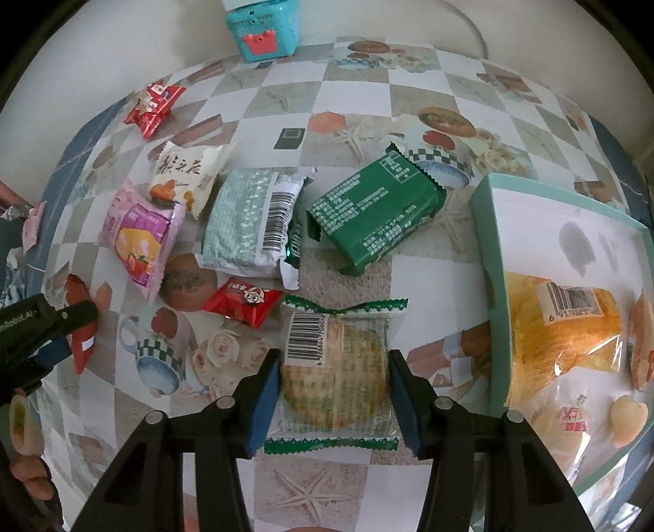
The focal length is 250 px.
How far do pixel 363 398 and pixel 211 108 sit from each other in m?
0.29

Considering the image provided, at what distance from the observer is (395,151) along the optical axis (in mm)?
131

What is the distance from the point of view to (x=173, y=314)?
145mm

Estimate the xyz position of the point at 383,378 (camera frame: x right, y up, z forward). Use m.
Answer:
(0.023, -0.039, 0.103)

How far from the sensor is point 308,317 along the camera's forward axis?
0.11m

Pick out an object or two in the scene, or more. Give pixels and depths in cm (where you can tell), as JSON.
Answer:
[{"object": "small red candy", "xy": [241, 300], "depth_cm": 12.4}, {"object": "teal-rimmed tray", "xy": [486, 245], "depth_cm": 12.6}, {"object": "pale green packet", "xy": [245, 221], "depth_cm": 12.6}, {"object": "yellow bun packet", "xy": [572, 327]}]

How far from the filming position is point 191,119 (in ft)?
0.64

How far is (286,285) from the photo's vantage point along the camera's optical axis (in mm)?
133

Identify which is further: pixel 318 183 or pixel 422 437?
pixel 318 183

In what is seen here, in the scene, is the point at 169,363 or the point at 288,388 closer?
the point at 288,388

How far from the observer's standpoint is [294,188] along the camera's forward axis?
0.418ft

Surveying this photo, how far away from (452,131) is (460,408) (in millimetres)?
204

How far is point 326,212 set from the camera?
0.405ft

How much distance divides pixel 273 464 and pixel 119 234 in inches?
7.09

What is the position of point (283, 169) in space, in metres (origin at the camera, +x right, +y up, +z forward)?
(-0.034, 0.085, 0.163)

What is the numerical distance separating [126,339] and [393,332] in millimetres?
193

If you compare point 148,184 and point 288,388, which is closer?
point 288,388

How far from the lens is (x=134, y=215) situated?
0.12m
